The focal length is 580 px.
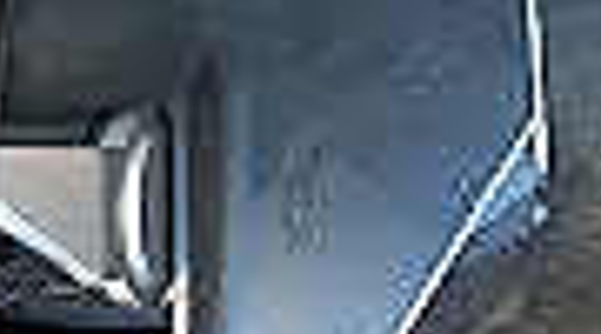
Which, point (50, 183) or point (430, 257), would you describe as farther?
point (430, 257)

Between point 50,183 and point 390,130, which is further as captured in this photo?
point 390,130

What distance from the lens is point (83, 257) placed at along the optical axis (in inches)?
11.80

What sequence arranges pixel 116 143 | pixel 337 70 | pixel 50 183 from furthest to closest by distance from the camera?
pixel 337 70, pixel 116 143, pixel 50 183

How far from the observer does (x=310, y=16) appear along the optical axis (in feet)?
1.358

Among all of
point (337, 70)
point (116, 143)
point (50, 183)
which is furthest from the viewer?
point (337, 70)

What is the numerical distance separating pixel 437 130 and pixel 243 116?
0.131 meters

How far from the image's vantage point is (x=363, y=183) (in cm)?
39.6

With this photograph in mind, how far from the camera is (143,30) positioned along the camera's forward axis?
463mm

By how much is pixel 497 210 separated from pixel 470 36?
0.378ft

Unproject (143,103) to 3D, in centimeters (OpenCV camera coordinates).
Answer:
(-12.5, -5.0, 45.1)

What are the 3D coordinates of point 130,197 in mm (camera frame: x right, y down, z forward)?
(-99, 18, 331)

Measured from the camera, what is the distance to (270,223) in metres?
0.401

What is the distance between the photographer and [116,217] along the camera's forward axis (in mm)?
325

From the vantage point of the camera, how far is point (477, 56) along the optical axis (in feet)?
1.297

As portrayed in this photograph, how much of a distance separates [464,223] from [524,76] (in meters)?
0.103

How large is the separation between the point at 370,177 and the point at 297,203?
0.171ft

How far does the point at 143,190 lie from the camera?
1.117ft

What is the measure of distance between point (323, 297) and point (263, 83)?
0.152 m

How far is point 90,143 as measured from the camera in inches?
13.23

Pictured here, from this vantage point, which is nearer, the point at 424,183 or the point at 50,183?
the point at 50,183

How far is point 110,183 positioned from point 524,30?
0.280m

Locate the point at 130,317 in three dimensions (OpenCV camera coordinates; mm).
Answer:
(-130, 115, 437)
